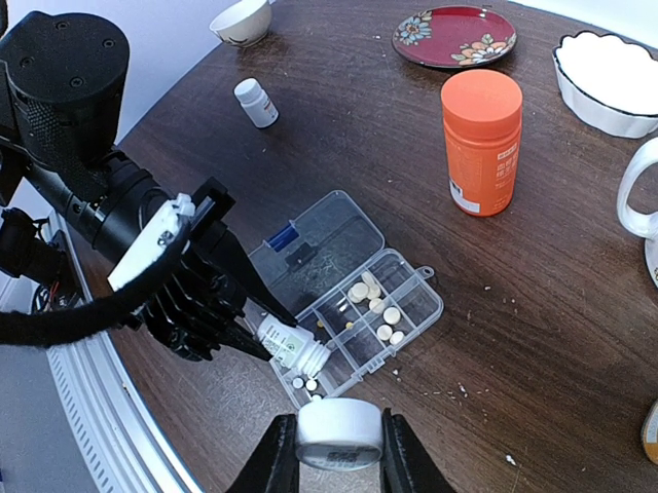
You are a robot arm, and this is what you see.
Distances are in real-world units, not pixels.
The direct distance between point column 402, row 49 and point column 320, row 14 works out to 25.1 centimeters.
Of point column 503, row 343 and point column 55, row 92, the more distant from the viewpoint is point column 503, row 343.
In this image, the depth of point column 320, row 14 is roughly 52.6 centimeters.
When point column 607, row 315 and point column 257, row 231 are compared by camera distance, the farther is point column 257, row 231.
